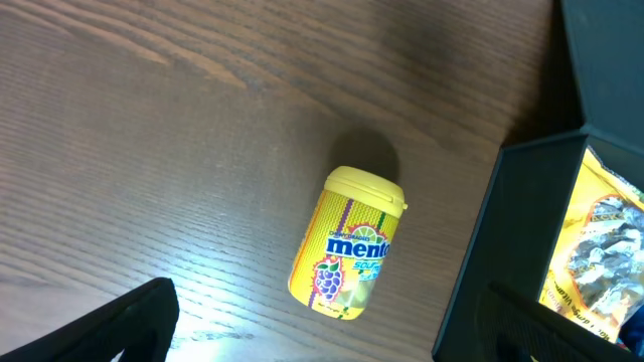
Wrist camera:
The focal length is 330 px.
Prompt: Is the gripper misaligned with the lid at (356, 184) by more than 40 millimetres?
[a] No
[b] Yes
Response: a

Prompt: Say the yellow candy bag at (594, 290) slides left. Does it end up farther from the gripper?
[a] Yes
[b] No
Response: b

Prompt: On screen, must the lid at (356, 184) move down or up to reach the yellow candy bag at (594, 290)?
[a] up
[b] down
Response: b

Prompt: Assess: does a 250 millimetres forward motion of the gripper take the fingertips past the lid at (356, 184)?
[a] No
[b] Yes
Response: b

